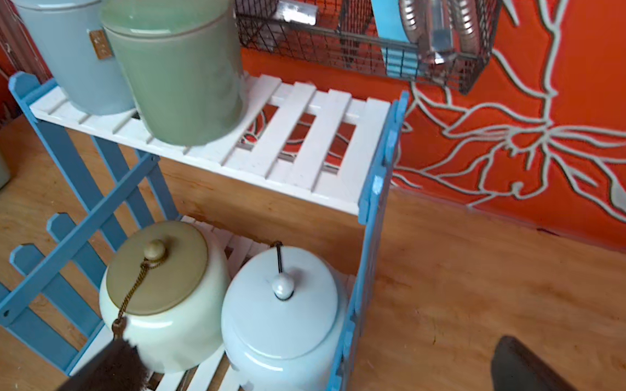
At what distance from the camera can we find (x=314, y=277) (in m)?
0.358

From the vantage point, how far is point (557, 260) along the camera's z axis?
0.521 metres

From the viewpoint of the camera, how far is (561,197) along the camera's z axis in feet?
1.731

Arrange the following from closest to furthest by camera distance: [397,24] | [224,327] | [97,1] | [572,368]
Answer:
[97,1], [397,24], [224,327], [572,368]

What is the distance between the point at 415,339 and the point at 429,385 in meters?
0.046

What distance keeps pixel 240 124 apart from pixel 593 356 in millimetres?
472

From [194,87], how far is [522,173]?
480mm

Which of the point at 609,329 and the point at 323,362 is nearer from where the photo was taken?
the point at 323,362

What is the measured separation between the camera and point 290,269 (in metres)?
0.362

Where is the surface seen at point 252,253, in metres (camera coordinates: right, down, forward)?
(-0.084, 0.070, 0.517)

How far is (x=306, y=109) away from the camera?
11.43 inches

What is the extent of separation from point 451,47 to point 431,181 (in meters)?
0.403

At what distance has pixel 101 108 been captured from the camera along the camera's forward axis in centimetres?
27.8

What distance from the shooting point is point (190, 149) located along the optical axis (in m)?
0.264

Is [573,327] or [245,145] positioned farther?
[573,327]

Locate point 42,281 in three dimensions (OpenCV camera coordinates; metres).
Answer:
(-0.257, 0.073, 0.360)

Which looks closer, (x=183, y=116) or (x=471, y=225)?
(x=183, y=116)

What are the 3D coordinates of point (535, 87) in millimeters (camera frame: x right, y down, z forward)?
(268, -123, 433)

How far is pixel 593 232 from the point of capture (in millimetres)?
548

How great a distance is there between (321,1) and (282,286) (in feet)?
1.073

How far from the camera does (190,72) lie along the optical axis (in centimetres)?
21.5

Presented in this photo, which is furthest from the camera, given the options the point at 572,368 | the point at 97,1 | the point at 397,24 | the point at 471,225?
the point at 471,225

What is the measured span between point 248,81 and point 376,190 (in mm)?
155
